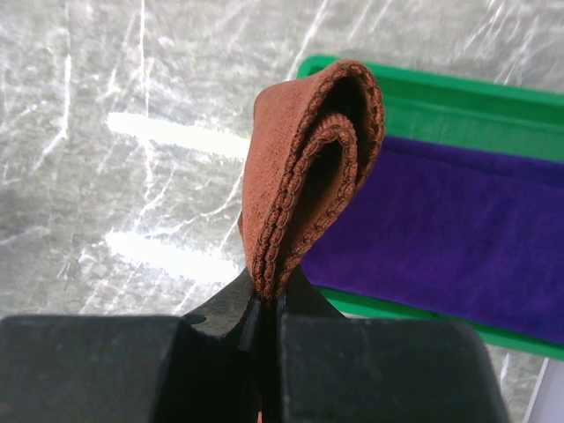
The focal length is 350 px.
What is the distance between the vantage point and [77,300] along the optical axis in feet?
1.511

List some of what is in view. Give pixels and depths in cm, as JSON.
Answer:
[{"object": "green tray", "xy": [494, 88], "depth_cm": 31.5}, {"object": "purple towel", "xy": [458, 238], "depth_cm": 34.4}]

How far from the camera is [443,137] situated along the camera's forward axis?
382 millimetres

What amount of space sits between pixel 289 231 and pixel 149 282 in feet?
1.288

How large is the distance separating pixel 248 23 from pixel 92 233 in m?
0.328

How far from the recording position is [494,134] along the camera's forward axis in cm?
37.5

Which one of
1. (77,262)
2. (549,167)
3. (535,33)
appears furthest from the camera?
(77,262)

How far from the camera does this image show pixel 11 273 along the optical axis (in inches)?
18.45

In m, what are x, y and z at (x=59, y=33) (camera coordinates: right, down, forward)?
(-0.285, -0.218, 0.425)

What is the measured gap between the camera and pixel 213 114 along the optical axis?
412 millimetres

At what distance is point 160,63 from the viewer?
41.3cm

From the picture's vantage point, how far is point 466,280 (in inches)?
13.58

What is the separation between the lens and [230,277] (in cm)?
43.0

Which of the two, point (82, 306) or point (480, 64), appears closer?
point (480, 64)

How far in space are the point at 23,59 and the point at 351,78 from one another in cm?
51.6

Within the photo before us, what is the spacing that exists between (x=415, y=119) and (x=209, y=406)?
1.282 ft

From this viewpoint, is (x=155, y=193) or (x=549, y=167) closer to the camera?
(x=549, y=167)

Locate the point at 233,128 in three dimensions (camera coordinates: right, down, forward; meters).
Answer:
(-0.065, -0.096, 0.411)
